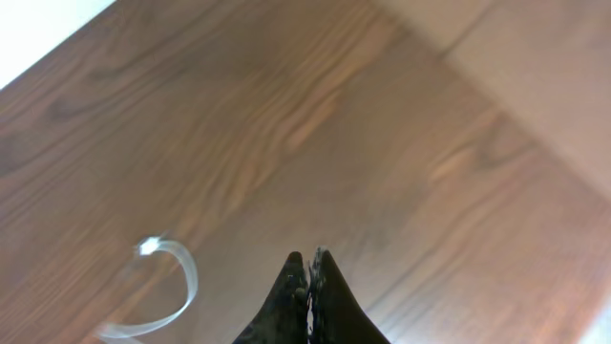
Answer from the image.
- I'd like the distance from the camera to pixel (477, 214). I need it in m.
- Somewhere near 0.432 m.
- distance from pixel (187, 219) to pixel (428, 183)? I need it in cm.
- My estimate is 33.4 cm.
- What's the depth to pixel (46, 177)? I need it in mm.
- I'd say 410 mm.
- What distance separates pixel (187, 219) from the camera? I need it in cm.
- Looks like 41.0 cm.
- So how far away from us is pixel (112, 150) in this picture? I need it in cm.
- It's 42.1 cm away.
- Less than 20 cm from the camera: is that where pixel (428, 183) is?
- nope
